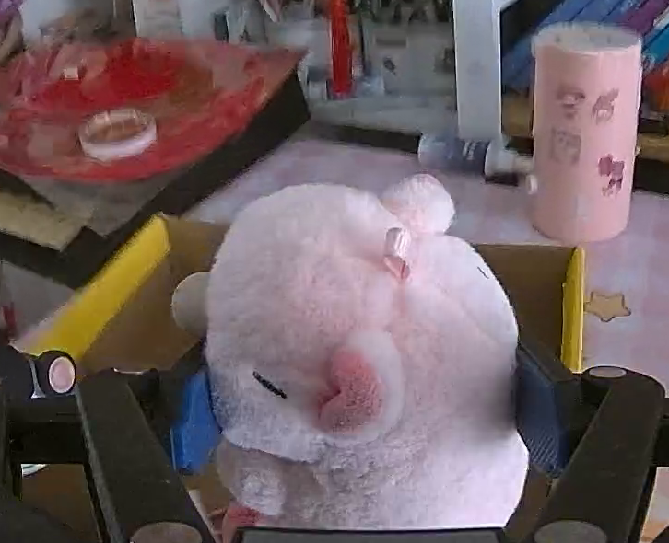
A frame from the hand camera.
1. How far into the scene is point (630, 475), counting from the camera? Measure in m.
About 0.069 m.
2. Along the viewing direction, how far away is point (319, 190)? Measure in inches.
About 4.6 in.
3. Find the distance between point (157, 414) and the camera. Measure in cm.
About 9.7 cm.
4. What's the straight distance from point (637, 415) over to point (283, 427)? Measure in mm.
About 55 mm.
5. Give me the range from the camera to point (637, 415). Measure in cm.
About 8.1 cm.
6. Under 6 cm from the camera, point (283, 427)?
Nope.
